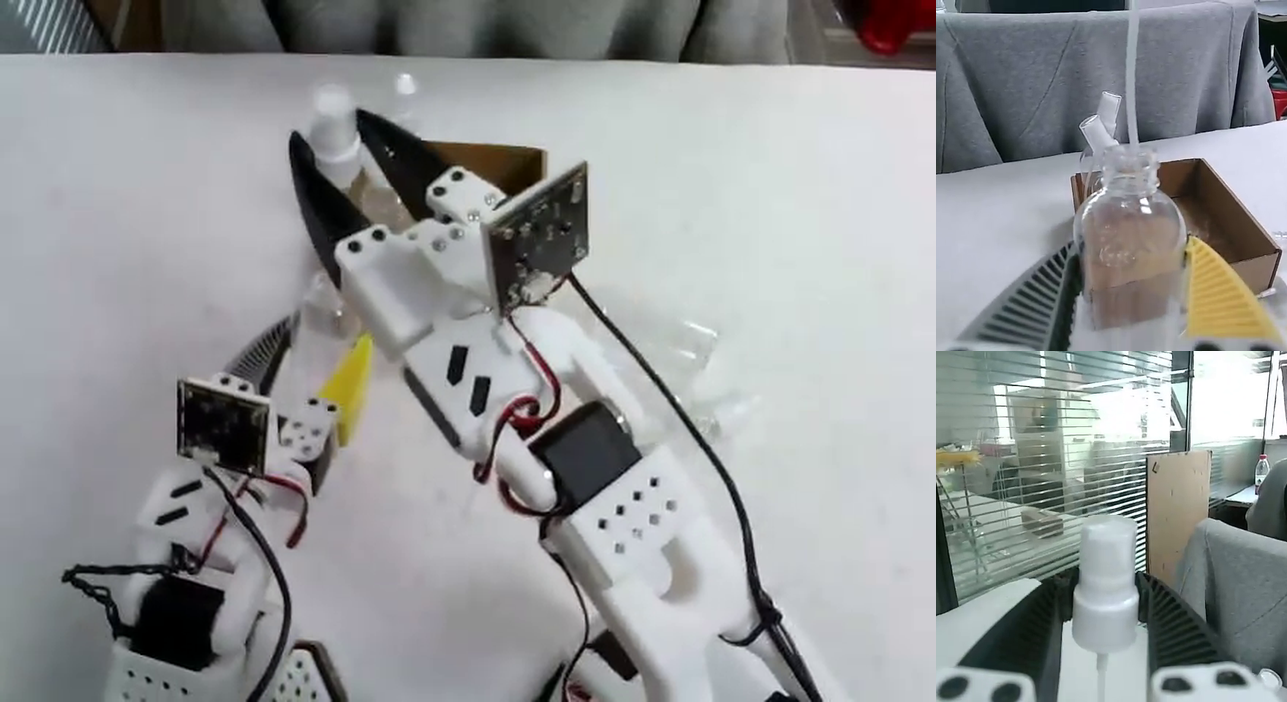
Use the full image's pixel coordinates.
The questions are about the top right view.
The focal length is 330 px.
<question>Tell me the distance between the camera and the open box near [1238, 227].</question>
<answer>305 mm</answer>
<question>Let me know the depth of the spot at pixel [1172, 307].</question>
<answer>118 mm</answer>
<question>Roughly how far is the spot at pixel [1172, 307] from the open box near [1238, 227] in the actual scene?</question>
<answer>211 mm</answer>
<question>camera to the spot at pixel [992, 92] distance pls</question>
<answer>429 mm</answer>
